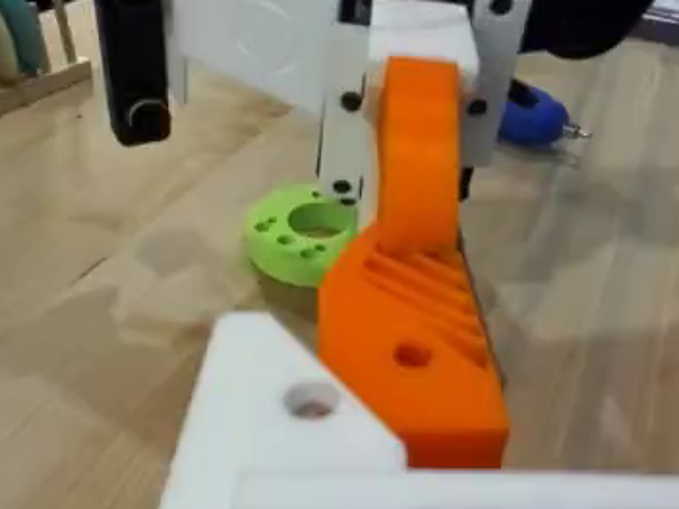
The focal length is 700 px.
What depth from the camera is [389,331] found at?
154mm

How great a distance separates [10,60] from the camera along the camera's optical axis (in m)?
0.556

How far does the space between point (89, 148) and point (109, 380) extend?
234mm

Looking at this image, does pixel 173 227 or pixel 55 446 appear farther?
pixel 173 227

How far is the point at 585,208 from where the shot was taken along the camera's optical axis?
49.9cm

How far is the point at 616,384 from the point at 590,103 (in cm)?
34.9

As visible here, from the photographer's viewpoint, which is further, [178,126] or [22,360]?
[178,126]

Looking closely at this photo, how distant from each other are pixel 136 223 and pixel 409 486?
0.393 meters

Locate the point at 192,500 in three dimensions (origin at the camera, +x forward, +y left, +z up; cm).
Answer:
(10.6, 2.1, -3.5)

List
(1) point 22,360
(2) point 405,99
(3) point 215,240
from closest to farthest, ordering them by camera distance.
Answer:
(2) point 405,99 < (1) point 22,360 < (3) point 215,240

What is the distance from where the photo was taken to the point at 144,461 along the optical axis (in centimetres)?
33.0

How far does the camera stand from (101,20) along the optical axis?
0.319 m

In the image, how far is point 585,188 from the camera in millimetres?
520

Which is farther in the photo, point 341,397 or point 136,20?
point 136,20

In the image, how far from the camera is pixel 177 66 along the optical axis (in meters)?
0.336

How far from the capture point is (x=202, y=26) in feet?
1.017

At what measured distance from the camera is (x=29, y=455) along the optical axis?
331 mm

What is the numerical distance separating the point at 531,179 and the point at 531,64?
22.7 centimetres

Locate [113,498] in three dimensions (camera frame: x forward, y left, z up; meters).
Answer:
(0.315, 0.096, -0.104)

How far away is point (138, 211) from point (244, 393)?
377mm

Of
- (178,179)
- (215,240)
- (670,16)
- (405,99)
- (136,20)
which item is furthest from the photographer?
(670,16)

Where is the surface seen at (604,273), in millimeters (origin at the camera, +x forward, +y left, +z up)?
(442, -171, -13)

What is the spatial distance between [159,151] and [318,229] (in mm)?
155
